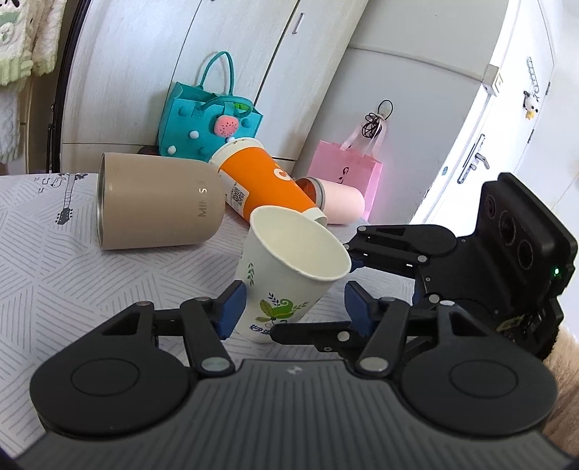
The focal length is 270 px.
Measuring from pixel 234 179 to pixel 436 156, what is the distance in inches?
30.78

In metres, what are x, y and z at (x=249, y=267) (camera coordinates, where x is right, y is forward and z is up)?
(-0.025, 0.157, -0.026)

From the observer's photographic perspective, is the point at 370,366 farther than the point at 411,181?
No

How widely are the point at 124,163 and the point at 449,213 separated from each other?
3.673 feet

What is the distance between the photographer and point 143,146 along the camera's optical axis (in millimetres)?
806

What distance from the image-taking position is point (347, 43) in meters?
1.04

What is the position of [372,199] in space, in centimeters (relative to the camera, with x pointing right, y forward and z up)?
(29.8, 97.6, 8.8)

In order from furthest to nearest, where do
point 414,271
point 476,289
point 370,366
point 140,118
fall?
point 140,118 > point 414,271 > point 476,289 > point 370,366

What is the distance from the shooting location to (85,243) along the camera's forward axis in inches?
6.88

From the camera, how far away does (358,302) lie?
131 mm

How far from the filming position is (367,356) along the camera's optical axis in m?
0.06

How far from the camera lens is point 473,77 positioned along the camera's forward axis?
2.163 ft

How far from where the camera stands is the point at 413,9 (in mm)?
795

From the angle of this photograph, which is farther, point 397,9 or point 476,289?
point 397,9

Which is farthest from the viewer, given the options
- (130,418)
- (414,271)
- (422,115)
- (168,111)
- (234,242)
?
(422,115)

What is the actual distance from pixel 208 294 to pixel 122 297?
6.9cm

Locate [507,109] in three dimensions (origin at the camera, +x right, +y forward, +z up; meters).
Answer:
(0.910, 0.790, 0.484)

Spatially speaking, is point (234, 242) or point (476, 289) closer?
point (476, 289)

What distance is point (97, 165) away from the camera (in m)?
0.73

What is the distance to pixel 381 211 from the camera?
3.218 feet

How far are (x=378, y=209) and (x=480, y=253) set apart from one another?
0.85 m

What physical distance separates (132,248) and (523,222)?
0.925 feet

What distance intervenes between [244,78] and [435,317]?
3.319 ft
